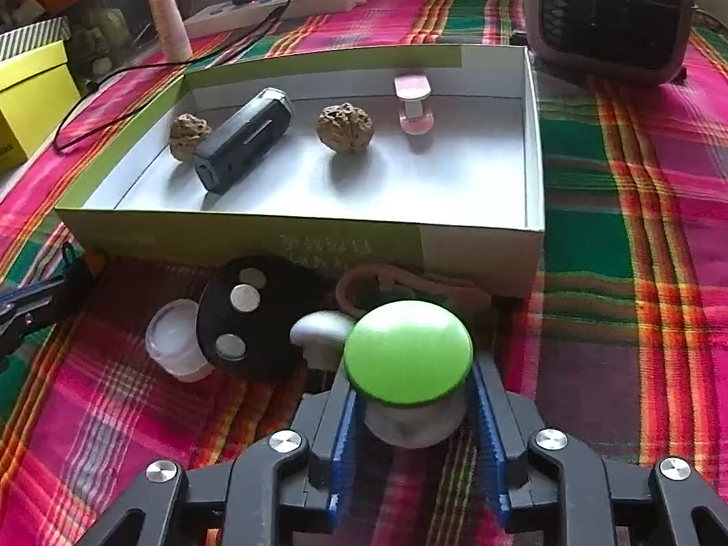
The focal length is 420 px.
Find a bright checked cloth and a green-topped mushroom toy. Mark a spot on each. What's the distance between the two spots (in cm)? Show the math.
Bright checked cloth: at (718, 309), depth ≈ 13.2 cm
Green-topped mushroom toy: at (409, 351), depth ≈ 10.4 cm
Difference across the image ≈ 12.2 cm
Depth difference = 13.2 - 10.4 = 2.8 cm
Distance = √(difference across the image² + depth difference²) = √(12.2² + 2.8²) = 12.5 cm
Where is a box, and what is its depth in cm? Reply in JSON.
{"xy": [451, 202], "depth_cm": 18.2}
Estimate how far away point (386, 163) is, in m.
0.20
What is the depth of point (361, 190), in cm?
19.3
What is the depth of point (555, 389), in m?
0.12
